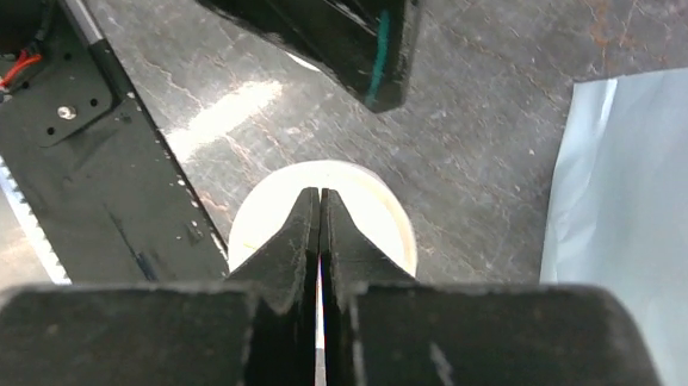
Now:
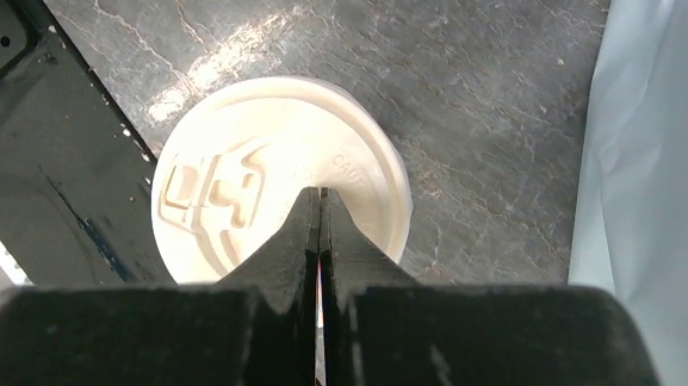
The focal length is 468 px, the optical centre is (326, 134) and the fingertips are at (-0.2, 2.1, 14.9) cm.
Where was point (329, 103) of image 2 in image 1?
[358, 178]
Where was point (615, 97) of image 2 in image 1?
[569, 183]
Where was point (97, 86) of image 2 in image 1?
[161, 143]
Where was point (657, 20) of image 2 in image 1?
[598, 130]
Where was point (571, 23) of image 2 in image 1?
[540, 123]
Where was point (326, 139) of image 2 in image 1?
[356, 202]
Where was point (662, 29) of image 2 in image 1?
[601, 136]
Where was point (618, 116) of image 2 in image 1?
[570, 197]
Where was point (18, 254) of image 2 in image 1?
[75, 278]
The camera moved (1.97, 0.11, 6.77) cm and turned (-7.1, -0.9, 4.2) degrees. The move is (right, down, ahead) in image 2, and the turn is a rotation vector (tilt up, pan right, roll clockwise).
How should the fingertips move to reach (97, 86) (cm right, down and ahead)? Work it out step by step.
Match in image 1: (161, 143)
Lens distortion: small
With the camera's turn undone = (161, 143) rotated by (7.1, 0.9, -4.2) degrees = (168, 97)
Parallax in x = 168 - 97 = 71 px
Pixels from centre = 168 - 326 = -158 px
Depth = (focal length × move right - pixels from centre × move ahead) / parallax = (468 × 1.97 - (-158) × 6.77) / 71 = (921.96 - (-1069.66)) / 71 = 1991.62 / 71 = 28.1 cm
Right of the camera ≈ -13.9 cm
Down from the camera ≈ -2.9 cm
From the fingertips = (right, down, depth) - fingertips = (-13.9, -2.9, 28.1) - (-0.2, 2.1, 14.9) = (-13.7, -5.0, 13.2) cm
Would the fingertips close on that exact spot? no
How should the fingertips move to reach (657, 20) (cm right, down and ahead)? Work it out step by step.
Match in image 1: (598, 130)
Lens distortion: small
With the camera's turn undone = (598, 130) rotated by (7.1, 0.9, -4.2) degrees = (608, 51)
Parallax in x = 608 - 657 = -49 px
Pixels from centre = 608 - 326 = 282 px
Depth = (focal length × move right - pixels from centre × move ahead) / parallax = (468 × 1.97 - 282 × 6.77) / (-49) = (921.96 - 1909.14) / (-49) = -987.18 / (-49) = 20.1 cm
Right of the camera ≈ 14.4 cm
Down from the camera ≈ -5.0 cm
From the fingertips = (right, down, depth) - fingertips = (14.4, -5.0, 20.1) - (-0.2, 2.1, 14.9) = (14.6, -7.1, 5.2) cm
Would the fingertips close on that exact spot? no
